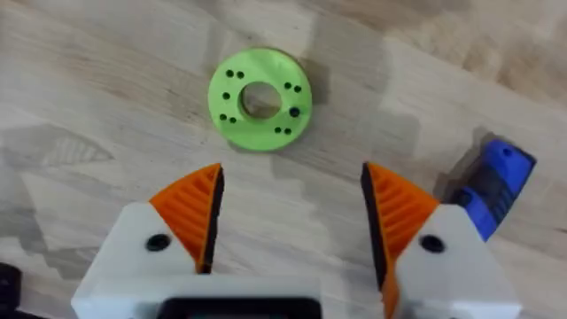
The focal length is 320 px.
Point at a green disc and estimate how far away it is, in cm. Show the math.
Pixel: (264, 66)
Edges: (208, 99), (311, 99)
Size in pixels = 311 - 208 = 103 px
True size ≈ 8.7 cm
Depth = focal length * true size / size in pixels = 320 * 8.7 / 103 = 27.0 cm
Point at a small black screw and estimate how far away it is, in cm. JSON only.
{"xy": [431, 243], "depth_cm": 10.4}
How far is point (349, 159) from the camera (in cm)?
31.2
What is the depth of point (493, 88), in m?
0.284
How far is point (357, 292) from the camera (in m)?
0.377
